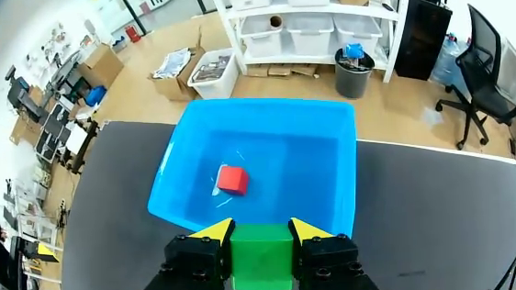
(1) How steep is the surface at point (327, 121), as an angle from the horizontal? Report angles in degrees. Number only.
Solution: 88
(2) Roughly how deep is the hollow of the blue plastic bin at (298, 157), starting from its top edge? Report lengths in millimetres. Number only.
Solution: 70
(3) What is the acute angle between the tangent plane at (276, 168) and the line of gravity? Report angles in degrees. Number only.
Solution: 88
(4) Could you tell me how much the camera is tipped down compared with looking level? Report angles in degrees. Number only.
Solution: 57
